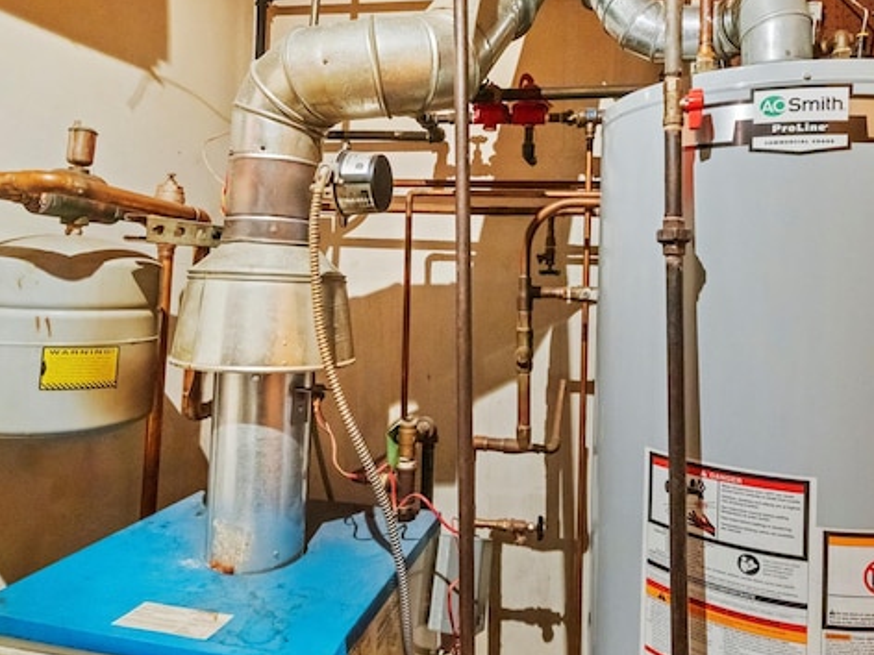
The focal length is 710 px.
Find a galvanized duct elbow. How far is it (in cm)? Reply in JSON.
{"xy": [765, 23], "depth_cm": 96.9}
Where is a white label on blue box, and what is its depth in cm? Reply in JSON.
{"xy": [174, 620], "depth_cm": 90.5}
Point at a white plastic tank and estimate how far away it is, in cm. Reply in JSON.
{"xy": [54, 337], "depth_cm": 105.0}
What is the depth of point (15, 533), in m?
1.193
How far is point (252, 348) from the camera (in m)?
0.989
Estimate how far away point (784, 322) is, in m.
0.779
